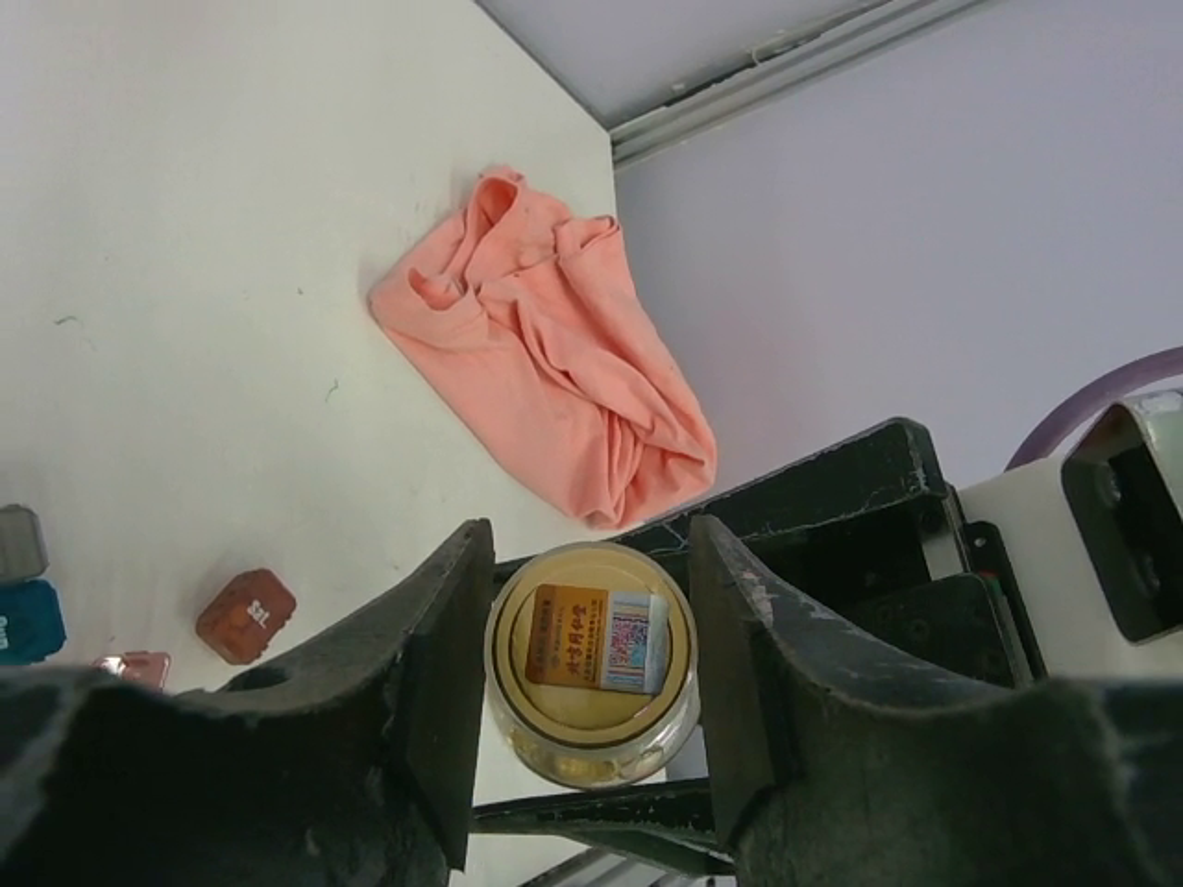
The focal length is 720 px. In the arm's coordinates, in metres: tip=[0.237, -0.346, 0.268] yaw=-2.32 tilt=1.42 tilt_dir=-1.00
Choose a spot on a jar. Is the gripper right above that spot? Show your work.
Jar: at (585, 738)
Going straight down, the gripper lands at: (48, 627)
Error right in the picture ≈ -0.006 m (as if seen from straight overhead; perspective puts the point's pixel right of the landing spot)
Error up in the picture ≈ -0.039 m
Picture right, in the arm's axes = (cos(yaw), sin(yaw)) = (cos(-2.32), sin(-2.32)) = (-0.681, -0.732)
Picture up, in the arm's axes = (-sin(yaw), cos(yaw)) = (0.732, -0.681)
Move = error right × picture right + error up × picture up = -0.006 × (-0.681, -0.732) + (-0.039) × (0.732, -0.681) = (-0.024, 0.031) m
New position = tip + move = (0.237, -0.346) + (-0.024, 0.031) = (0.213, -0.315) m
Length of the move = √((-0.024)² + 0.031²) = 0.039 m
Lined up (within 0.02 m)? 0.039 ≥ 0.02, so no
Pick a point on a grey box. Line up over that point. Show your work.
Grey box: at (23, 546)
Going straight down, the gripper lands at: (48, 627)
Error right in the picture ≈ -0.015 m
Error up in the picture ≈ 0.027 m
Picture right, in the arm's axes = (cos(yaw), sin(yaw)) = (cos(-2.32), sin(-2.32)) = (-0.681, -0.732)
Picture up, in the arm's axes = (-sin(yaw), cos(yaw)) = (0.732, -0.681)
Move = error right × picture right + error up × picture up = -0.015 × (-0.681, -0.732) + 0.027 × (0.732, -0.681) = (0.030, -0.007) m
New position = tip + move = (0.237, -0.346) + (0.030, -0.007) = (0.267, -0.353) m
Length of the move = √(0.030² + (-0.007)²) = 0.031 m
Lined up to begin with (within 0.02 m)? 0.031 ≥ 0.02, so no
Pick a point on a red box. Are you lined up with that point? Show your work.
Red box: at (252, 608)
Going straight down, the gripper lands at: (48, 627)
Error right in the picture ≈ 0.078 m
Error up in the picture ≈ 0.018 m
Picture right, in the arm's axes = (cos(yaw), sin(yaw)) = (cos(-2.32), sin(-2.32)) = (-0.681, -0.732)
Picture up, in the arm's axes = (-sin(yaw), cos(yaw)) = (0.732, -0.681)
Move = error right × picture right + error up × picture up = 0.078 × (-0.681, -0.732) + 0.018 × (0.732, -0.681) = (-0.040, -0.069) m
New position = tip + move = (0.237, -0.346) + (-0.040, -0.069) = (0.197, -0.415) m
Length of the move = √((-0.040)² + (-0.069)²) = 0.080 m
Lined up (within 0.02 m)? 0.080 ≥ 0.02, so no
